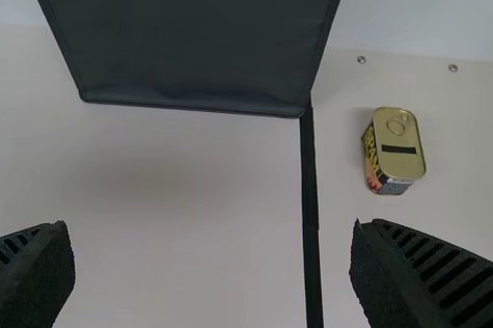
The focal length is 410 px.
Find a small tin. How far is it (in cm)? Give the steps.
Location: (391, 138)
Edge pixels: (389, 107), (397, 194)
Size in pixels = √((397 − 389)² + (194 − 107)²) = 87 px
Actual size ≈ 10.7 cm
Depth = focal length × actual size ÷ size in pixels = 410 × 10.7 ÷ 87 = 50.4 cm
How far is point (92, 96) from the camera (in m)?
0.517
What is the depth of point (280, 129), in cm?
53.0
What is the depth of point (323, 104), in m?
0.553
